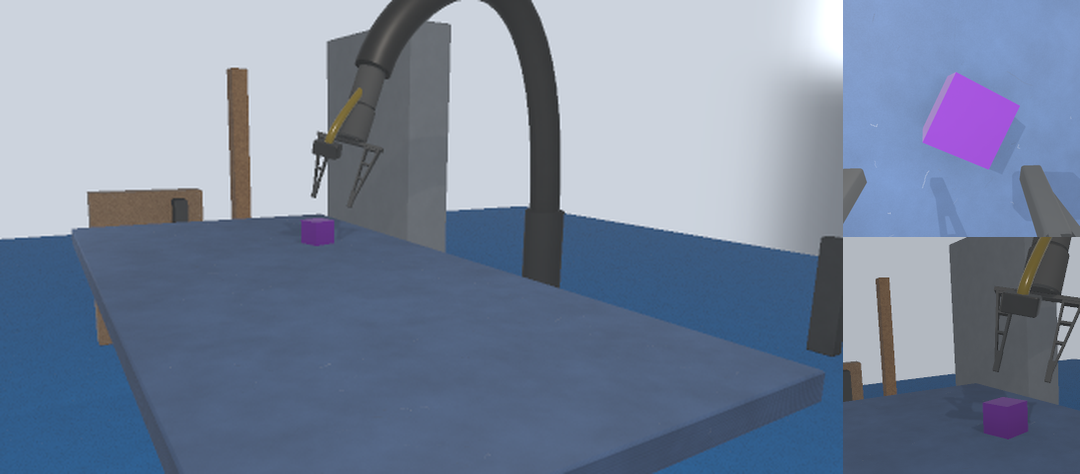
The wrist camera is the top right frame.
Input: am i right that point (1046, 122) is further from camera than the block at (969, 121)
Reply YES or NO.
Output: YES
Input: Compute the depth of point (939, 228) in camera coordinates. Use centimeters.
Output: about 16.2 centimeters
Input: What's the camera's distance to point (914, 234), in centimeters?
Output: about 15.9 centimeters
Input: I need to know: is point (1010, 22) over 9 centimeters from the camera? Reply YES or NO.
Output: YES
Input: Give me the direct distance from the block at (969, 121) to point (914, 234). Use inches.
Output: about 4.2 inches
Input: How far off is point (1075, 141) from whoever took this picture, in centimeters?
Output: about 17.2 centimeters
